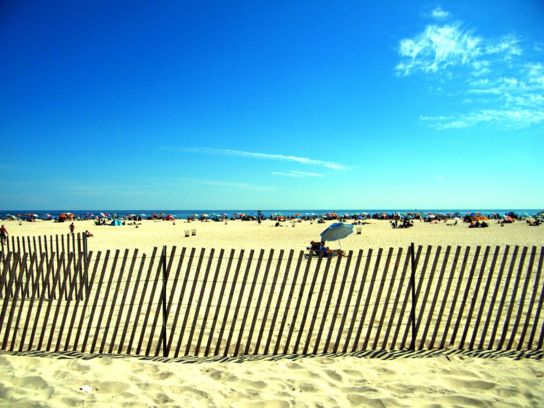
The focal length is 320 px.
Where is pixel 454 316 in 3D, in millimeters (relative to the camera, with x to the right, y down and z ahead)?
(3601, 2228, 6281)

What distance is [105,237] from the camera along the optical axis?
24344mm

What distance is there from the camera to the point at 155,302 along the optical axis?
24.5 feet

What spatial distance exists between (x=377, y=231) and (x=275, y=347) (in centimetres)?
2851

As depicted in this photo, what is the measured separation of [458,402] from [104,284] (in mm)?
9343

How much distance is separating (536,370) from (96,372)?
17.5 feet

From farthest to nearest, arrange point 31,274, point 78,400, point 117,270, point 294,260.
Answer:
point 294,260
point 117,270
point 31,274
point 78,400

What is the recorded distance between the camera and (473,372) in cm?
382

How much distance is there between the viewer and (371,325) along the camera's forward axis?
452 cm

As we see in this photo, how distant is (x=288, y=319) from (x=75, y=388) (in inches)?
144

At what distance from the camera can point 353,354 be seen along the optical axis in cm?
451

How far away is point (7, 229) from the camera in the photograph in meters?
32.8

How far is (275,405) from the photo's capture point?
3.23 meters

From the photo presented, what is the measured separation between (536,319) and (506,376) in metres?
1.43

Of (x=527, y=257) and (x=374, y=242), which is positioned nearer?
(x=527, y=257)

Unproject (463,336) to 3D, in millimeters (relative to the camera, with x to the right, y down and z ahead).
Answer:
(2766, 1907, 4598)

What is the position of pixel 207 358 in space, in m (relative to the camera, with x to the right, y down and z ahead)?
(-0.89, 2.13, 4.40)

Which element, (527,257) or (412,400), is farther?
(527,257)

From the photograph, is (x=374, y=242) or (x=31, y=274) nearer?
(x=31, y=274)

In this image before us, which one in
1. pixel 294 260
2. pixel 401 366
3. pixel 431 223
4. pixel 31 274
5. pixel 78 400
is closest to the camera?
pixel 78 400

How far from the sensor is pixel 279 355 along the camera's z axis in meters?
4.53

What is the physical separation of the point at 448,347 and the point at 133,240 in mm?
21570

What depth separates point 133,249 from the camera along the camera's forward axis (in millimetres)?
17031
